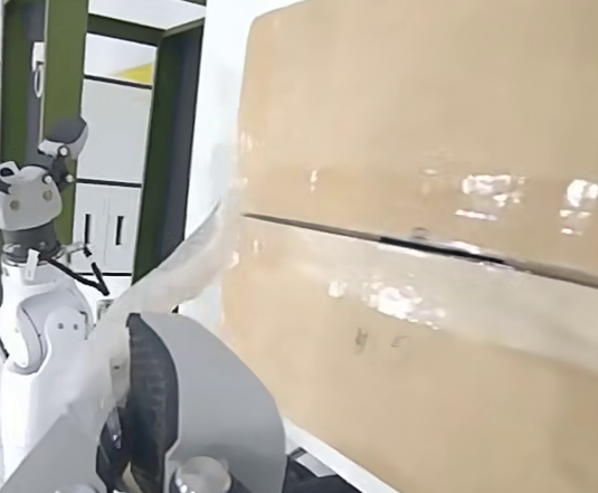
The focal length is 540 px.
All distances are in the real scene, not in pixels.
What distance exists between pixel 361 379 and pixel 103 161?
1.70m

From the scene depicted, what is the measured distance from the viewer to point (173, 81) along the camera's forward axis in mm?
1069

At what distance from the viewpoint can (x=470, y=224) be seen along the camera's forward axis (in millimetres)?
250

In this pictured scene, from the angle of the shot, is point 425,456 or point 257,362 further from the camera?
point 257,362

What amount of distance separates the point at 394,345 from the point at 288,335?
0.254 feet

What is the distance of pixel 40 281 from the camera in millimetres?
524

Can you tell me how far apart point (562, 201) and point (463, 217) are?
0.04 meters

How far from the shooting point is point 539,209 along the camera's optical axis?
228 millimetres

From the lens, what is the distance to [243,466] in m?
0.09

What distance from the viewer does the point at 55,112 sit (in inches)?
26.88

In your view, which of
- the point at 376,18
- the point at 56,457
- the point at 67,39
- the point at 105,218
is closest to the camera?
the point at 56,457

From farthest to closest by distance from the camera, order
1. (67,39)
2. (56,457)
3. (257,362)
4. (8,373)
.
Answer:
(67,39), (8,373), (257,362), (56,457)

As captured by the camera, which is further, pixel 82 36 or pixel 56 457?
pixel 82 36

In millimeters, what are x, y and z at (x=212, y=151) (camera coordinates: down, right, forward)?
(-117, -108, 675)

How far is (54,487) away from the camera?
7.7 cm

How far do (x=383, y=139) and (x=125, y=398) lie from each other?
8.25 inches

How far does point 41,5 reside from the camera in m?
0.79

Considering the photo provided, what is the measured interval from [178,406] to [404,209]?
0.20 meters

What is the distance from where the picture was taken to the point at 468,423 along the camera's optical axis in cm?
24.5

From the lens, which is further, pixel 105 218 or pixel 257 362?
pixel 105 218

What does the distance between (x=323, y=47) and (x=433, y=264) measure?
5.26 inches

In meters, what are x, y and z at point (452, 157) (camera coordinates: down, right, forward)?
(-0.037, 0.062, 0.258)

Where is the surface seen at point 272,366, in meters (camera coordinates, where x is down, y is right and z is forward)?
(0.076, -0.018, 0.345)
